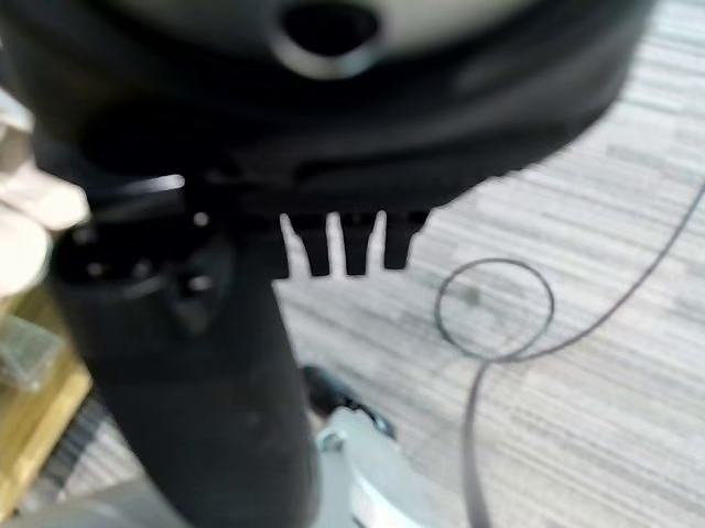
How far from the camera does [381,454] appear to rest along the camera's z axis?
1.113 ft

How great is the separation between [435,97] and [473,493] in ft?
1.778

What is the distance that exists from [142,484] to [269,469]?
76 millimetres

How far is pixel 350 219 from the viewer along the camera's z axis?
3.81 inches

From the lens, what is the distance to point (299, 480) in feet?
0.299

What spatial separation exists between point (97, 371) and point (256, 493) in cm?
5.2

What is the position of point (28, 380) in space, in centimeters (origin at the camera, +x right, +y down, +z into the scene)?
(-49.6, 16.0, 50.2)

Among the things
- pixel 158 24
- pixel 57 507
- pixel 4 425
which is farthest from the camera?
pixel 4 425

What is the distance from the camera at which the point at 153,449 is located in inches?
2.44

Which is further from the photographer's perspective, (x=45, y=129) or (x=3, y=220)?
(x=3, y=220)

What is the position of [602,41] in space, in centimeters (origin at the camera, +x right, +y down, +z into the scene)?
(3.2, -3.0, 4.1)

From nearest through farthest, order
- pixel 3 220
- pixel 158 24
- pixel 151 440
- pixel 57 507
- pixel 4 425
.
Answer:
pixel 158 24, pixel 151 440, pixel 57 507, pixel 3 220, pixel 4 425

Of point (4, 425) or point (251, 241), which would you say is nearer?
point (251, 241)

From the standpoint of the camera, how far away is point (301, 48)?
39 millimetres

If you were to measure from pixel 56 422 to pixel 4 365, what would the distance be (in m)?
0.117

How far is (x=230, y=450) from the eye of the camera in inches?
2.74

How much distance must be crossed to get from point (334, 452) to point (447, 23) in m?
0.299

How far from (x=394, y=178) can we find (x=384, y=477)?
0.942ft

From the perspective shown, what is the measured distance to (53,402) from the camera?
501mm

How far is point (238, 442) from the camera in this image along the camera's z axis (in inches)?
2.76

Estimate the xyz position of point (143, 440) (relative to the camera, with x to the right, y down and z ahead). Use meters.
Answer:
(-0.038, 0.030, 0.061)

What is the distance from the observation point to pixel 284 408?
0.253 ft

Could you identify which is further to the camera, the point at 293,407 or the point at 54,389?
the point at 54,389
